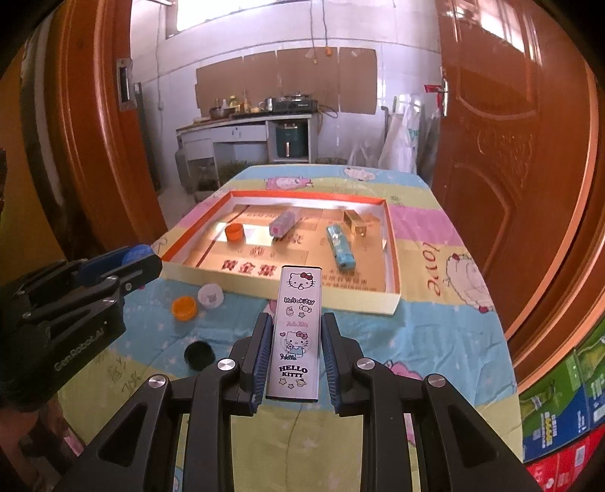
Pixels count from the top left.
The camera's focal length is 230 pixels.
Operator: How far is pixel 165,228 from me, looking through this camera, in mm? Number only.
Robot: 400
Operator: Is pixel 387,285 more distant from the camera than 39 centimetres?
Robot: nope
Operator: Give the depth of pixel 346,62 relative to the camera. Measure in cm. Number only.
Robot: 147.9
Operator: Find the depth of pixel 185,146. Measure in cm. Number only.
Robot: 174.7
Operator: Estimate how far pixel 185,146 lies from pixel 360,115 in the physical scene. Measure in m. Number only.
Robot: 1.600
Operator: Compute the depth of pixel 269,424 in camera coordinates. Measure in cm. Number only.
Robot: 15.1
